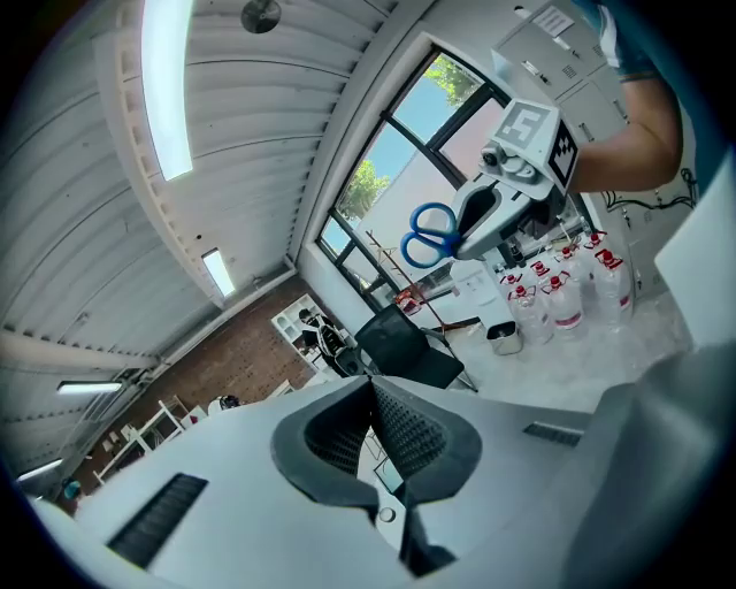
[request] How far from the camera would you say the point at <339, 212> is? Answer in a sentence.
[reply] The point at <339, 212> has a depth from the camera of 2.97 m.
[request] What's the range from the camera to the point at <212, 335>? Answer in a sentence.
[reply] Along the camera's viewing axis, the point at <212, 335> is 3.06 m out.
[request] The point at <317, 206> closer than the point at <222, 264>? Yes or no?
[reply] No.
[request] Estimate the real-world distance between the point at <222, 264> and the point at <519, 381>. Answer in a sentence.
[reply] The point at <222, 264> and the point at <519, 381> are 3.41 m apart.
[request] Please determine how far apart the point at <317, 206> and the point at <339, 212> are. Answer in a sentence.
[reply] In the real scene, the point at <317, 206> and the point at <339, 212> are separated by 0.42 m, point to point.
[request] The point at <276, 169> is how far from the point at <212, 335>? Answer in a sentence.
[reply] The distance separating the point at <212, 335> and the point at <276, 169> is roughly 3.70 m.
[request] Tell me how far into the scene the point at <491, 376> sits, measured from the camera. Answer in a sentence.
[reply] The camera sees the point at <491, 376> at a depth of 1.37 m.
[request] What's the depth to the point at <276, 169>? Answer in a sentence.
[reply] Measured from the camera, the point at <276, 169> is 1.76 m away.
